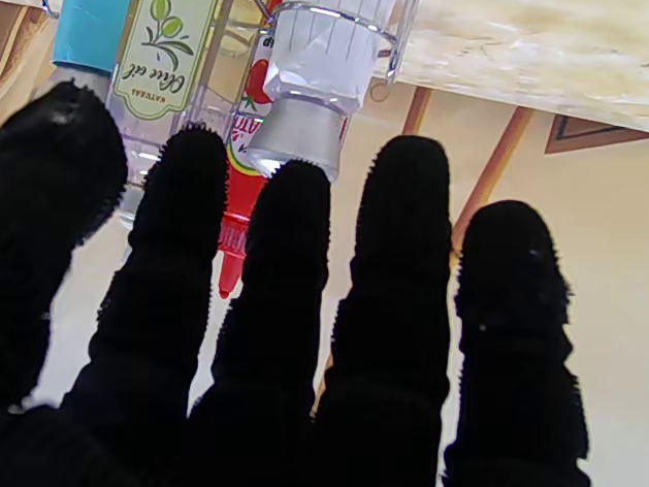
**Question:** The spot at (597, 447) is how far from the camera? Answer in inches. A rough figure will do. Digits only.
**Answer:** 16

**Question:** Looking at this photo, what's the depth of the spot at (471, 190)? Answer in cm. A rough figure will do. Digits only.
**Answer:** 42

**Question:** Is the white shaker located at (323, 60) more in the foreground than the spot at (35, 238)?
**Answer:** No.

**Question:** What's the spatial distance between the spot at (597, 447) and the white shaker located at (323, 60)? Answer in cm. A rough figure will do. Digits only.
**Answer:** 32

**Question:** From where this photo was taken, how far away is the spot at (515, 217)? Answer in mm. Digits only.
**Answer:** 127

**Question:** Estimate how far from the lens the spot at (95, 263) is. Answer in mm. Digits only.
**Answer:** 452

